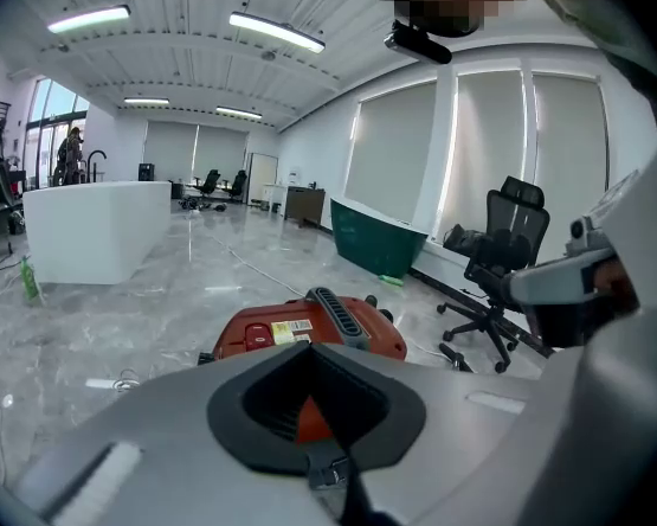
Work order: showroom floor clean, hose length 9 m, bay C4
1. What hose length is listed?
9 m
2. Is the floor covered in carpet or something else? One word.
Tile
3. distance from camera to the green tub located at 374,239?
approximately 5.6 feet
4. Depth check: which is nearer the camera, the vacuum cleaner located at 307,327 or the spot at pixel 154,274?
the vacuum cleaner located at 307,327
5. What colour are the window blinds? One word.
Grey
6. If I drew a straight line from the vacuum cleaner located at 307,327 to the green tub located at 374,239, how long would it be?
approximately 5.2 feet
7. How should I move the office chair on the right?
Push it slowly on its casters, keeping the wheels clear of the cables on the floor.
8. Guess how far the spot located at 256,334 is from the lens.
approximately 0.7 feet
